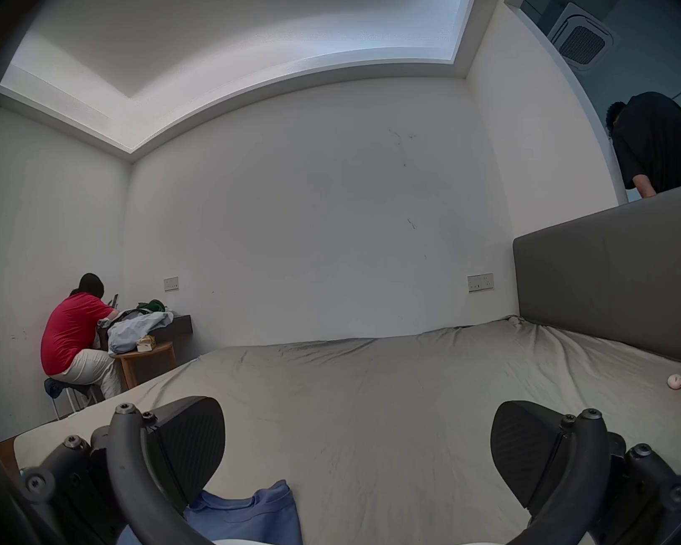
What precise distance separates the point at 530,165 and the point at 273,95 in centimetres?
186.5

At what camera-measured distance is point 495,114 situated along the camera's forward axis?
3.712 feet

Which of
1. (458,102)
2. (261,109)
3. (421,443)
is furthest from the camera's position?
(261,109)

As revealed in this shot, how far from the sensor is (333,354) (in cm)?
114.9

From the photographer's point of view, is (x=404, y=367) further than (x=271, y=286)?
No

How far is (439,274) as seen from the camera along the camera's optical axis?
4.360 feet

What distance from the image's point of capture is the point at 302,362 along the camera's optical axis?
3.467ft

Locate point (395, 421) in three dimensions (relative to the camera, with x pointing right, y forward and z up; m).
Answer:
(0.127, 0.492, -0.361)

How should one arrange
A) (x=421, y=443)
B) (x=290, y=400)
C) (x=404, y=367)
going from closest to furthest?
(x=421, y=443), (x=290, y=400), (x=404, y=367)

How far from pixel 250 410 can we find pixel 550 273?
4.565 ft

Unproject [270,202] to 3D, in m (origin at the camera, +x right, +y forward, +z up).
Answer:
(-0.467, 1.498, 0.460)

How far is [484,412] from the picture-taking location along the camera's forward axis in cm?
43.5

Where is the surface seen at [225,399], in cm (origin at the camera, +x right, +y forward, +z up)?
(-40.8, 69.3, -43.1)

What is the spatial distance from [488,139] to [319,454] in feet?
6.36

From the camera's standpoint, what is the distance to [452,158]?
1.34 metres

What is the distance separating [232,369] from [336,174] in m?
1.26

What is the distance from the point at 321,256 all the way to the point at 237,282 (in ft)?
1.98

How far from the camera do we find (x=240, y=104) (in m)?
1.55

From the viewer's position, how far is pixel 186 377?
0.89 meters

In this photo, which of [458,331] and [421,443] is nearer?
[421,443]

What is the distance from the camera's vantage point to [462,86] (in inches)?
52.71

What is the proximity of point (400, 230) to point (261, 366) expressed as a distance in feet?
3.49

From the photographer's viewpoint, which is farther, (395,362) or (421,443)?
(395,362)
